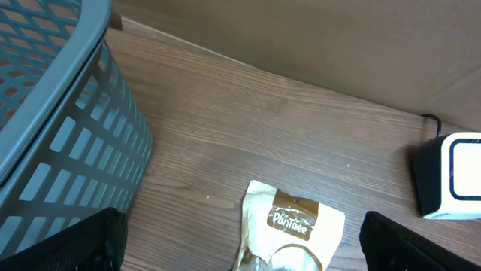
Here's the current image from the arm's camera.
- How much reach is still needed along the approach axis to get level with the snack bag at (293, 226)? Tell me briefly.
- Roughly 19.2cm.
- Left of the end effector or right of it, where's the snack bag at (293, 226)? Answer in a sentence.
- For the snack bag at (293, 226), it's right.
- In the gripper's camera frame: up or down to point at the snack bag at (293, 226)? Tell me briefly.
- Down, as the camera sees it.
